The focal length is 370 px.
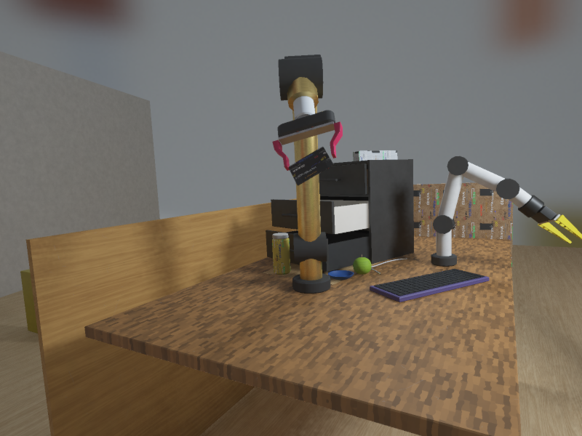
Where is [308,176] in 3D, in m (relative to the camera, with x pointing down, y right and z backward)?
(-0.085, 0.037, -0.766)

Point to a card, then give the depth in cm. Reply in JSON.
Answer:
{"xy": [311, 166], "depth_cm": 77.4}

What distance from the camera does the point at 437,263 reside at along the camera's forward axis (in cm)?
136.2

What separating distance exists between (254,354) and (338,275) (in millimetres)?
592

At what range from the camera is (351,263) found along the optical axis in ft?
4.57

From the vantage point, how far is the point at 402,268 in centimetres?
135.4

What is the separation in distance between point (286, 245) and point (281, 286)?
0.18 meters

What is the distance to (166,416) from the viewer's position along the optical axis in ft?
4.66

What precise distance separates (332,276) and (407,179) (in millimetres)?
587

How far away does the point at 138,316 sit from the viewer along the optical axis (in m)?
0.99

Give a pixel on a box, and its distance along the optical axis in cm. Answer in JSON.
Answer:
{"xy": [375, 155], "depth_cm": 150.5}

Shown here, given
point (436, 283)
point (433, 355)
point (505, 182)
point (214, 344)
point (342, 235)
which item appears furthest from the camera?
point (342, 235)

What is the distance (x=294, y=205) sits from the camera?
1.48m

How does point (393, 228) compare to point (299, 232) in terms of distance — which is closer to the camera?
point (299, 232)

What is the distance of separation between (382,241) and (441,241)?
0.22 m

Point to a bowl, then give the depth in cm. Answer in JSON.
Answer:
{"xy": [341, 274], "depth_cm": 128.9}

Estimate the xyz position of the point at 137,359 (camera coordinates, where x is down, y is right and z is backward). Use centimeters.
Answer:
(49.7, -54.0, -130.5)

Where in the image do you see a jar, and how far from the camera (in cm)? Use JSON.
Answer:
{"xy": [281, 253], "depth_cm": 133.0}

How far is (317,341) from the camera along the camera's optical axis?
789mm

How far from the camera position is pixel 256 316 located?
95.1 cm

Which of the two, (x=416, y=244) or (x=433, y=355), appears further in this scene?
(x=416, y=244)
